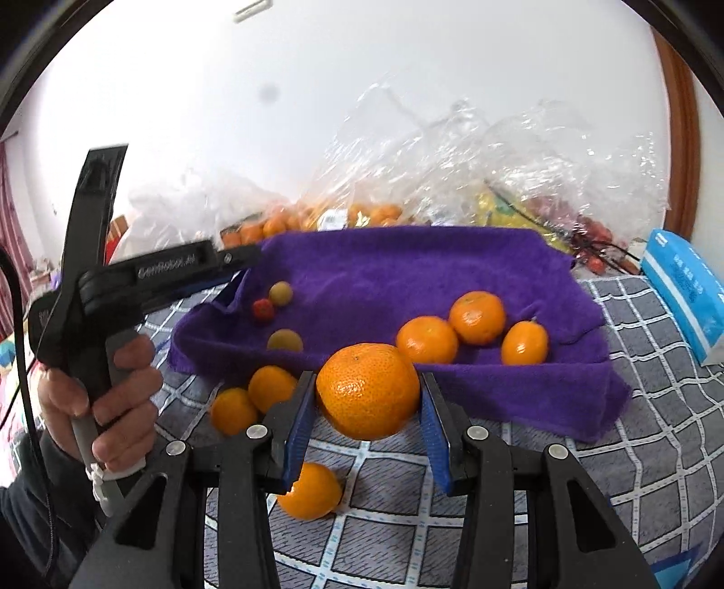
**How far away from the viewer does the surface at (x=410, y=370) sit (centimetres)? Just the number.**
11

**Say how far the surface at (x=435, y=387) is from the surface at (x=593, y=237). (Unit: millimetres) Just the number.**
319

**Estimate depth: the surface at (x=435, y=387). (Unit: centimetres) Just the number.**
10

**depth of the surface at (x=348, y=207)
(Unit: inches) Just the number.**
15

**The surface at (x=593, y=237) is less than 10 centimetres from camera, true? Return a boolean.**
false

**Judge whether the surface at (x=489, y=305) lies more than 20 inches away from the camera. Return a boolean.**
false

